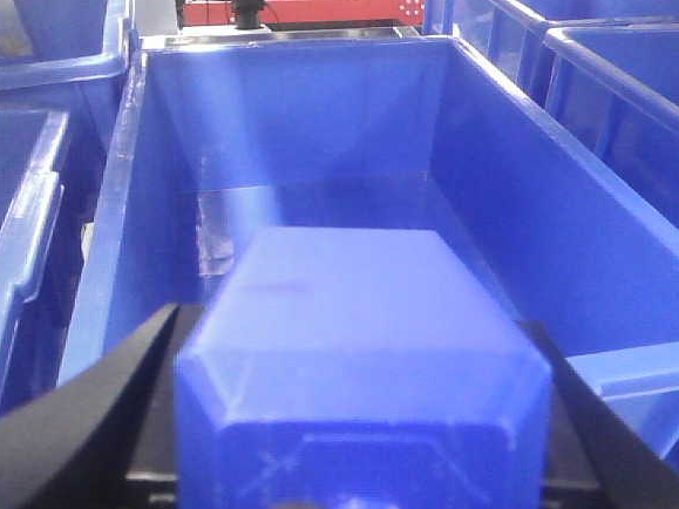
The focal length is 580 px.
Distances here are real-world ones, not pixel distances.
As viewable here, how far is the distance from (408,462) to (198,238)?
56.9 centimetres

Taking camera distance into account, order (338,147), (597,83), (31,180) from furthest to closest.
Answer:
(338,147)
(597,83)
(31,180)

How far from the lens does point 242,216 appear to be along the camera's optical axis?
0.64 meters

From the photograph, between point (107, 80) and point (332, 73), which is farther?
point (332, 73)

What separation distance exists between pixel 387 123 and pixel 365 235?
1.924 feet

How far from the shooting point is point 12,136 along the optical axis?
476 mm

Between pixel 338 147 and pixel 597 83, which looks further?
pixel 338 147

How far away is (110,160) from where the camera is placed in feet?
1.34

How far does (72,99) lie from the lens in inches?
19.61

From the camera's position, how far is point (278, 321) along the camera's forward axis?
77mm

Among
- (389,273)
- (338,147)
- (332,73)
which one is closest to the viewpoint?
(389,273)

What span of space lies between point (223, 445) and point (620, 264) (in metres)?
0.39

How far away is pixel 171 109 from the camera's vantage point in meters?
0.61

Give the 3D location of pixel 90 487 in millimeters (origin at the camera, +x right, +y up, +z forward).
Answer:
(-30, -28, 72)

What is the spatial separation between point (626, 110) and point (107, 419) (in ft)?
1.86

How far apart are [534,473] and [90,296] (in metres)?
0.27

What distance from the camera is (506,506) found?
66 millimetres

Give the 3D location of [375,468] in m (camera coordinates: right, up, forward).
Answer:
(0.004, -0.023, 0.064)

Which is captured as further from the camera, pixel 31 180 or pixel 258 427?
pixel 31 180

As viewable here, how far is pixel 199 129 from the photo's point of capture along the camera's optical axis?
2.067 ft

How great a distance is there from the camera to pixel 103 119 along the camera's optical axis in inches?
20.32

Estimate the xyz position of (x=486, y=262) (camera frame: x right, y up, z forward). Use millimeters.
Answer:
(147, -8, 583)
